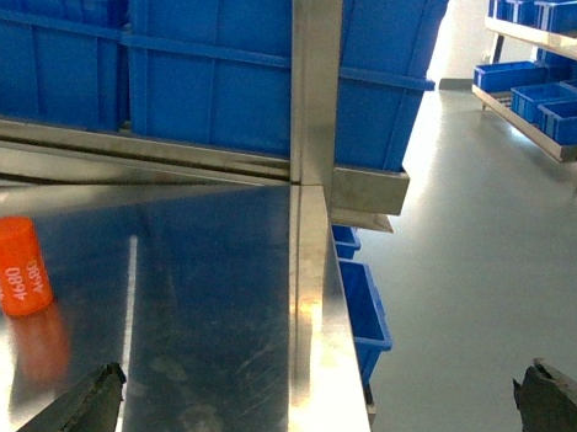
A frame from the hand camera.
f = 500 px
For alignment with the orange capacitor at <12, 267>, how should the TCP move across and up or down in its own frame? It's 0.245 m to the left and 0.152 m down.
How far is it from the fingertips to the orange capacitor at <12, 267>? The gap is 0.418 m.
